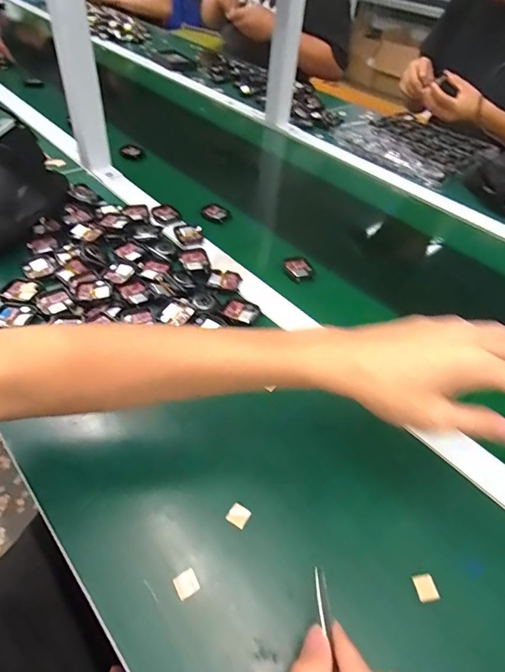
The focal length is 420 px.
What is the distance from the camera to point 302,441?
0.431 m

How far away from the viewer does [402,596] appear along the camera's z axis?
0.346 metres

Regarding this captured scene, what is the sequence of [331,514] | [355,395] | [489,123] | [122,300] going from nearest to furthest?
1. [355,395]
2. [331,514]
3. [122,300]
4. [489,123]

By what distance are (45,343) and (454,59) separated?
1.243 m

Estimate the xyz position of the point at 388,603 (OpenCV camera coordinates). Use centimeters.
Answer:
(11.2, 22.1, 34.8)

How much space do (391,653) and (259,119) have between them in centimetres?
101.5

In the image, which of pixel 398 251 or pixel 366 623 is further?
pixel 398 251

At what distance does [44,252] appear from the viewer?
55.8cm

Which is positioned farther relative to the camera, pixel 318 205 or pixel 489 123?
pixel 318 205

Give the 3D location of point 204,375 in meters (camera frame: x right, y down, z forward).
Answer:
(-0.034, 0.028, 0.301)

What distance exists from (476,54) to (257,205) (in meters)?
0.650

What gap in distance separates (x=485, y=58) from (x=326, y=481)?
45.35 inches

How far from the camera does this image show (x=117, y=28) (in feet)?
4.558

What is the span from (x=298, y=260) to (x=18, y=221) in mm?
367

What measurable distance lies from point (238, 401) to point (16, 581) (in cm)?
31.7

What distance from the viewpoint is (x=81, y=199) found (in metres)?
0.639

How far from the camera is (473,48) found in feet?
3.409

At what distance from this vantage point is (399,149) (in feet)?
2.894

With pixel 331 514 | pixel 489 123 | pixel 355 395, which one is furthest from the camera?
pixel 489 123

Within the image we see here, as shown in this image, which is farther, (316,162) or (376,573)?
(316,162)

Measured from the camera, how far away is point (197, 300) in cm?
51.2

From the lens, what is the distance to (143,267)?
547 millimetres

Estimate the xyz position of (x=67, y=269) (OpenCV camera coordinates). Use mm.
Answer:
(-231, -83, 525)
